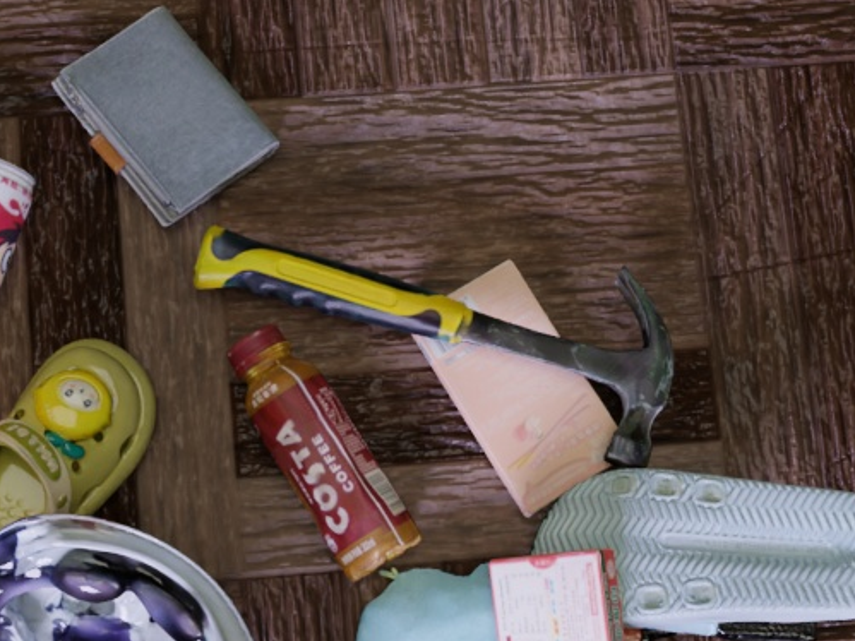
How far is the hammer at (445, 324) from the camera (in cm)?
104.3
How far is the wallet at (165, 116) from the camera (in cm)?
108.4
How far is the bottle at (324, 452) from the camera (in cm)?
104.0
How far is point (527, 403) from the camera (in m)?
1.05
